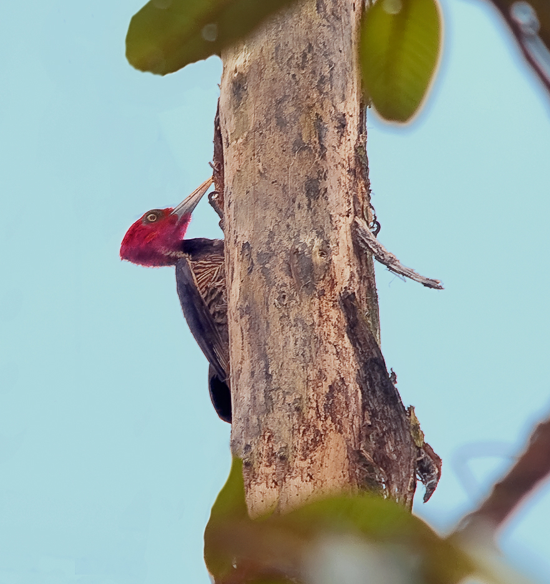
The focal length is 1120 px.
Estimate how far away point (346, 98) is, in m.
1.05
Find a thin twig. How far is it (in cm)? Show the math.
Pixel: (389, 256)
Edges: (354, 224), (442, 289)
Apparent size = √((442 − 354)² + (289 − 224)²) = 109 px
Physical size ≈ 10.0 cm
Distance = focal length × physical size / apparent size = 1120 × 10.0 / 109 = 102.8 cm
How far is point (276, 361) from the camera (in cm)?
100.5
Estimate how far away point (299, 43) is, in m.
1.05
